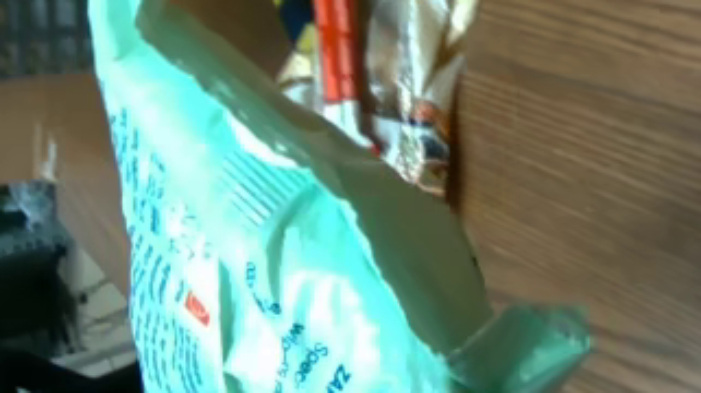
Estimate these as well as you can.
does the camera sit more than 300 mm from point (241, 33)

yes

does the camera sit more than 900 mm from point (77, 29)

no

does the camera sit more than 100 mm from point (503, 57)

yes

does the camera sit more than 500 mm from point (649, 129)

no

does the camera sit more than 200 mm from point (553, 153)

yes

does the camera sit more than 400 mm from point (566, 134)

no

